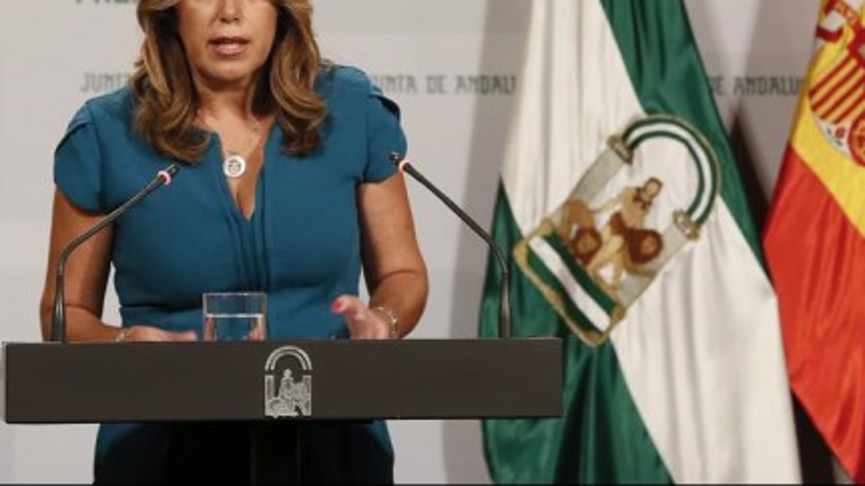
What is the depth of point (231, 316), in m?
5.03
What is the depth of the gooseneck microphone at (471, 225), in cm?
526.2
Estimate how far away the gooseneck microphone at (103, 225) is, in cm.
507.8
